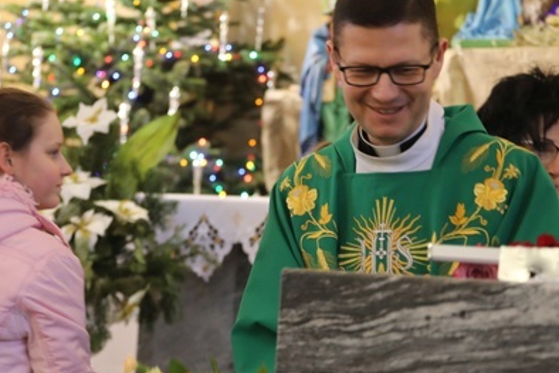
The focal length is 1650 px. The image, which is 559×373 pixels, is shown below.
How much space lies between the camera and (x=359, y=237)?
8.70ft

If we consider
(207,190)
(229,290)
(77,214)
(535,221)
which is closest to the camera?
(535,221)

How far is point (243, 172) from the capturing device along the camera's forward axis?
9.66 m

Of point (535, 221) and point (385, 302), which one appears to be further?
point (535, 221)

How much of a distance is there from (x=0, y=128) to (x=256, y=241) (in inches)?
109

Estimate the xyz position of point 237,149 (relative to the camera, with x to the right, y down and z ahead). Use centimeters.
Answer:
(-26, -23, 1029)

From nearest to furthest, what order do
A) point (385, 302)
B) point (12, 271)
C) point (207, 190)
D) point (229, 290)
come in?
point (385, 302), point (12, 271), point (229, 290), point (207, 190)

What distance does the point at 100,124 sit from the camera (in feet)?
16.5

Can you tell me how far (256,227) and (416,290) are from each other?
4.38m

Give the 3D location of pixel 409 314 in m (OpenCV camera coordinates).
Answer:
(0.13, 0.13, 1.72)

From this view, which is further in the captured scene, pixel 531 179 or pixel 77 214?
pixel 77 214

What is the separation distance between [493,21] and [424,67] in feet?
21.1

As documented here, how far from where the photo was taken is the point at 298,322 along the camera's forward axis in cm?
180

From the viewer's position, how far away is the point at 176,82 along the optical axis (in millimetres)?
9224

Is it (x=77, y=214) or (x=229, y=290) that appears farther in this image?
(x=229, y=290)

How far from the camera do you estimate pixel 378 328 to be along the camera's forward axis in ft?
5.70

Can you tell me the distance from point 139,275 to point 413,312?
3.43 meters

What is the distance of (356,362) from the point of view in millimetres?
1752

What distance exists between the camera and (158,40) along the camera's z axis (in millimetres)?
9417

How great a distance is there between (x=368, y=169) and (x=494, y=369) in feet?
3.35

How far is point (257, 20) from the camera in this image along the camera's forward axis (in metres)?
10.3

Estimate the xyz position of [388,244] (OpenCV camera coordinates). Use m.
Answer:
(0.17, 0.09, 2.62)

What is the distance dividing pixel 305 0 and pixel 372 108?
25.4ft
